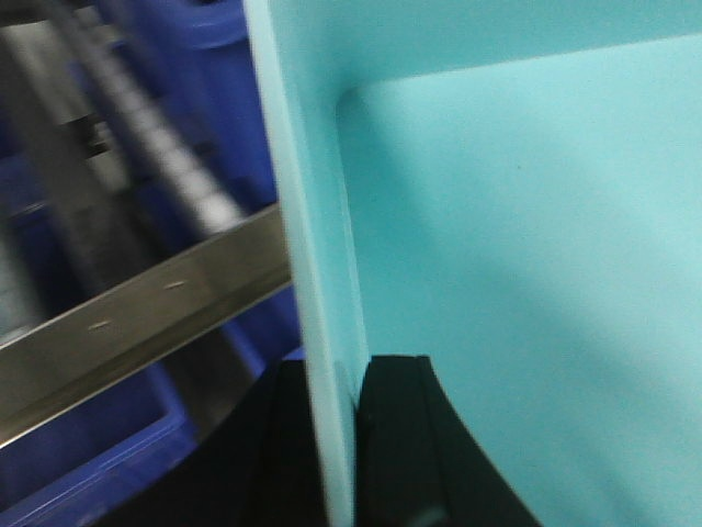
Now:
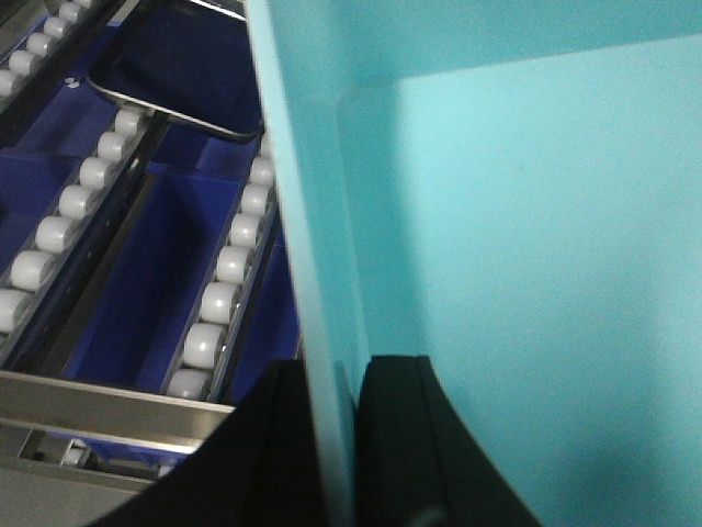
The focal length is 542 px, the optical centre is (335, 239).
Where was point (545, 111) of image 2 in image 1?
[547, 109]
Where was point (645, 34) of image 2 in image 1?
[646, 33]
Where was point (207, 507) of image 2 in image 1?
on the gripper
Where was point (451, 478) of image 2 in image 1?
on the gripper
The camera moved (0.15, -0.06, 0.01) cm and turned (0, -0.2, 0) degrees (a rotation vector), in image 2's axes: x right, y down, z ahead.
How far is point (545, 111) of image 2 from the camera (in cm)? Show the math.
Same point in image 1: (547, 109)
Lens distortion: small
Without the rotation = (547, 109) rotated by (0, 0.2, 0) degrees = (549, 109)
Parallax in x = 549 - 545 = 4 px, too small to triangulate
Depth by eye: about 18.4 cm
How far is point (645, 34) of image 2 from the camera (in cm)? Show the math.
Same point in image 1: (646, 33)
Lens distortion: small
Without the rotation = (646, 33) rotated by (0, 0.2, 0) degrees = (649, 33)
Parallax in x = 649 - 645 = 4 px, too small to triangulate
Depth by eye: about 18.6 cm
